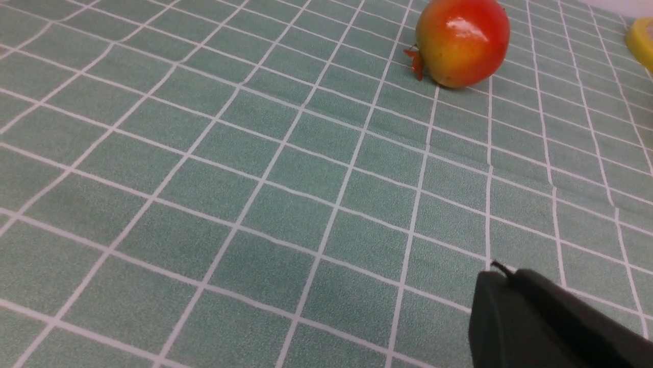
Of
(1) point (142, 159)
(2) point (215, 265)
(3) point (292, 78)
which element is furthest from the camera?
(3) point (292, 78)

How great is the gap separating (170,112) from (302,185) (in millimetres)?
101

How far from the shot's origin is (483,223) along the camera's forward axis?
30.0cm

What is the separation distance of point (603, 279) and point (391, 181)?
0.14 meters

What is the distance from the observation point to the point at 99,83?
30.3 centimetres

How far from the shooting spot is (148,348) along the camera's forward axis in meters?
0.20

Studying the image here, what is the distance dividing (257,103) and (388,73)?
0.434ft

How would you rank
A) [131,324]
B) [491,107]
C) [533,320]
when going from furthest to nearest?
[491,107] → [131,324] → [533,320]

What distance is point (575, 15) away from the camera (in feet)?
2.05

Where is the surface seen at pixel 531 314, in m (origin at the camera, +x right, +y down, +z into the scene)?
(0.041, 0.025, 0.095)

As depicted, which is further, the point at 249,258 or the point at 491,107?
the point at 491,107

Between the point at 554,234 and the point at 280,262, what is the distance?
18.8cm

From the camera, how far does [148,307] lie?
208 mm

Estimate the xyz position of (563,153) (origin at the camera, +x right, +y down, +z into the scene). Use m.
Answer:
(0.192, -0.030, 0.379)

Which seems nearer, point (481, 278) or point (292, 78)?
point (481, 278)

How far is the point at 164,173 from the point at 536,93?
0.35 metres

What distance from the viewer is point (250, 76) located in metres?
0.35

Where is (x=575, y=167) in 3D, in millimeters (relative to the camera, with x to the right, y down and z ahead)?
(197, -18, 370)

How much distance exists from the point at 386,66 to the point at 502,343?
13.72 inches

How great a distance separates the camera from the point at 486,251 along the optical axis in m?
0.28

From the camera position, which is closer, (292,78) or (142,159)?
(142,159)

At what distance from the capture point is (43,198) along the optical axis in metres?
0.23

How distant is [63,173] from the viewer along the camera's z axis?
0.25 m
